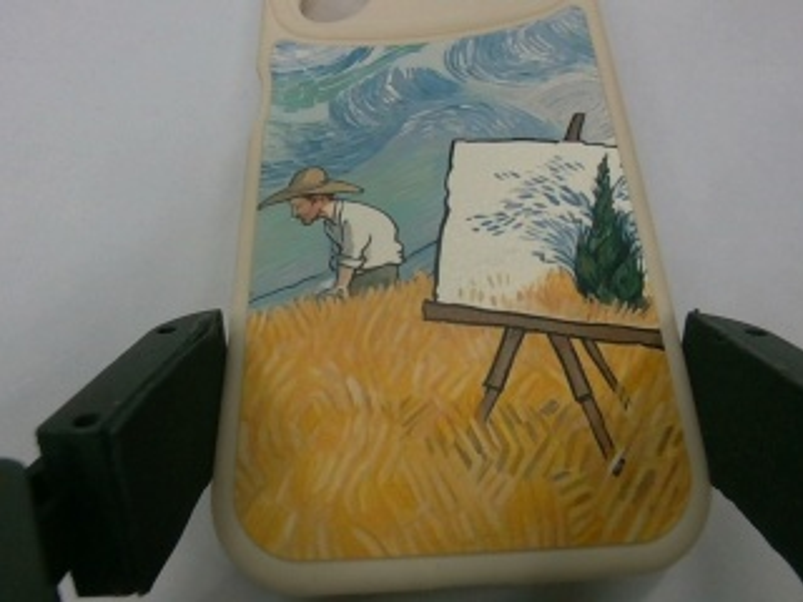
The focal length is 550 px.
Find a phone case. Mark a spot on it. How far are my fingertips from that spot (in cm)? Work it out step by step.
Where the fingertips would meet: at (452, 337), depth ≈ 11.4 cm
Phone case: at (460, 445), depth ≈ 8.0 cm
Forward = object depth - fingertip depth = 8.0 - 11.4 = -3.4 cm
Right of the fingertips ≈ -0.2 cm
Down from the fingertips ≈ 1.4 cm
Distance = √(forward² + right² + down²) = √((-3.4)² + (-0.2)² + 1.4²) = 3.7 cm
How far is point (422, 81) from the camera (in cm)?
10.9
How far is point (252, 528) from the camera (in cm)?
7.7
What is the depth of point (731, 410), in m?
0.078
